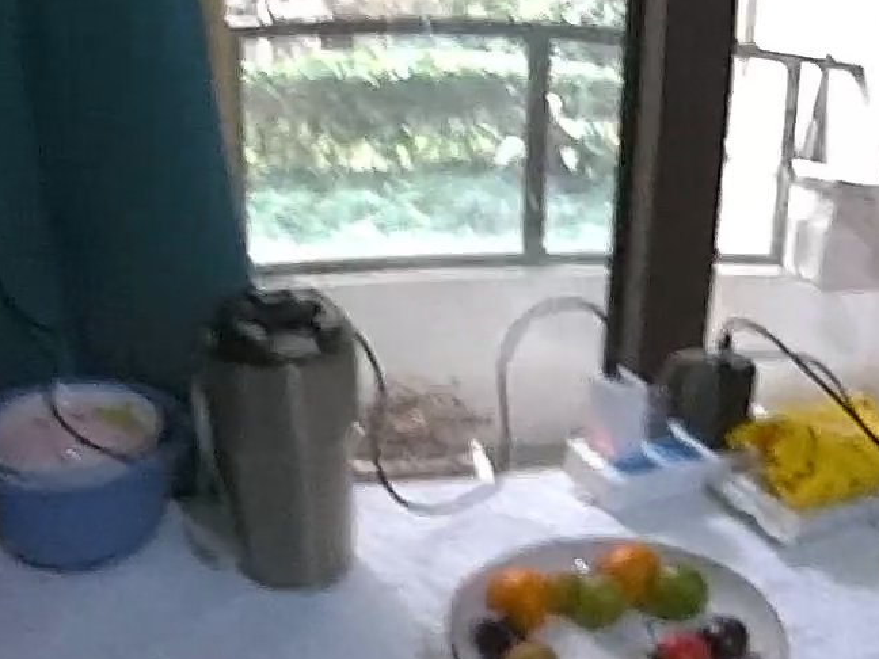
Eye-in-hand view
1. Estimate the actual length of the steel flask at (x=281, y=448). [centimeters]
About 17.7 cm.
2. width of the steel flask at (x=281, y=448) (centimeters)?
About 8.5 cm.
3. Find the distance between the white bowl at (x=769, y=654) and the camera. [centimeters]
About 41.2 cm.
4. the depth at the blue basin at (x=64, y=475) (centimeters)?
About 43.3 cm.
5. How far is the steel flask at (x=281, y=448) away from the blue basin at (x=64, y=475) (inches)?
About 5.3 in.
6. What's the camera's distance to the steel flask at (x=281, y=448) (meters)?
About 0.446 m.
